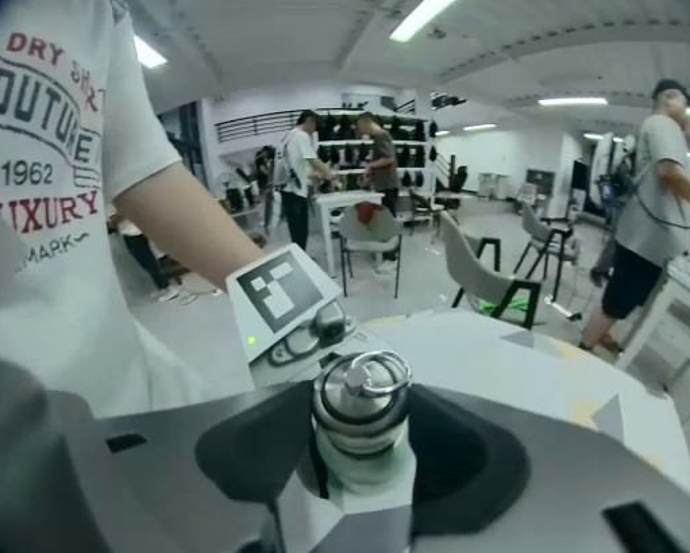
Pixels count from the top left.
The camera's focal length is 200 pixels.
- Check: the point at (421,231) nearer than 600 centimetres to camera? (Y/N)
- Y
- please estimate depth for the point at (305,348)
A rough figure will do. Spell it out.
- fifteen centimetres
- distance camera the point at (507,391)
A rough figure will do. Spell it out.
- nineteen centimetres
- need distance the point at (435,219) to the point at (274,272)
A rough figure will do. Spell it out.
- three hundred seventy-eight centimetres
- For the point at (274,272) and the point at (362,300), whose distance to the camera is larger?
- the point at (362,300)
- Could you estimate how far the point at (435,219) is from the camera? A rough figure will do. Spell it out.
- three hundred thirty-eight centimetres
